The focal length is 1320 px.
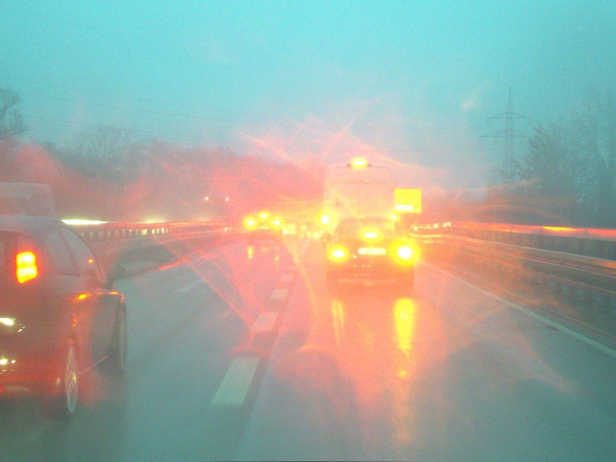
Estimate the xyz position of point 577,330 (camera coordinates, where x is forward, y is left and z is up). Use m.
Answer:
(16.48, -3.36, -1.24)

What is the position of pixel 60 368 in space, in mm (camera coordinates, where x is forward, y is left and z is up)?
(7777, 1460, -807)

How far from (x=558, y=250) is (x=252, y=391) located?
15.0 metres

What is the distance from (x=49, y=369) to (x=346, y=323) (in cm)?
1651

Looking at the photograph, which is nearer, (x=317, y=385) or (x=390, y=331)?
(x=317, y=385)

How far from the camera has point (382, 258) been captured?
24031 mm

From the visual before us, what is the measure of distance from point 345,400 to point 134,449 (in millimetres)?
2947

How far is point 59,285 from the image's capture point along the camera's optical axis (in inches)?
305

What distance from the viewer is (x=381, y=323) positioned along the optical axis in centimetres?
2410

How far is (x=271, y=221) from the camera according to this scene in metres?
65.6

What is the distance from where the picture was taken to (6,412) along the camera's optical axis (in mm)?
7638

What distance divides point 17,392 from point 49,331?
402 mm

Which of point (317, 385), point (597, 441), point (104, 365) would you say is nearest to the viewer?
point (597, 441)

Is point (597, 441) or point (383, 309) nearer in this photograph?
point (597, 441)

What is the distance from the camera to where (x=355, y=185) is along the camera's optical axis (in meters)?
34.1

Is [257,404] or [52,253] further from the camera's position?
[257,404]

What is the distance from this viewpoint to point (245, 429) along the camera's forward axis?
9123 millimetres

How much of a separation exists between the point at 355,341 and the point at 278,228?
41.6 metres

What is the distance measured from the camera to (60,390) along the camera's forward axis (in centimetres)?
773

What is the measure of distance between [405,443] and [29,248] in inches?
108

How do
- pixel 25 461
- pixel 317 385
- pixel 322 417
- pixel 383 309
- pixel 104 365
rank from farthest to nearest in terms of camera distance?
pixel 383 309
pixel 317 385
pixel 104 365
pixel 322 417
pixel 25 461

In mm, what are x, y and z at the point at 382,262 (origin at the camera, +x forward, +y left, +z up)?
(24013, -1352, -575)

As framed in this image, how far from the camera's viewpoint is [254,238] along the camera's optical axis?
6552 cm
